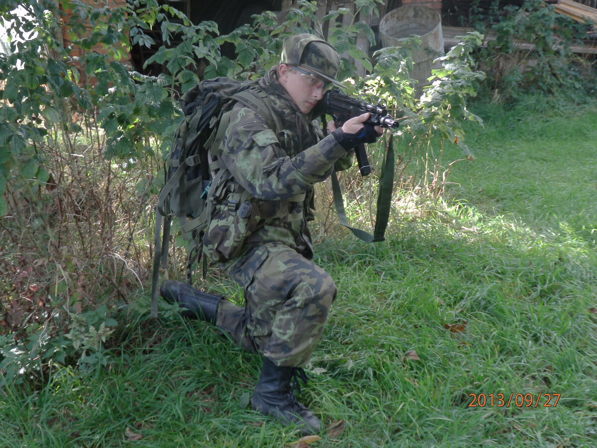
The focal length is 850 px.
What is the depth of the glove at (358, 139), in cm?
248.0
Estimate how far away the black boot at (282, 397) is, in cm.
286.0
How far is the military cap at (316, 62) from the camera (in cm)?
260.0
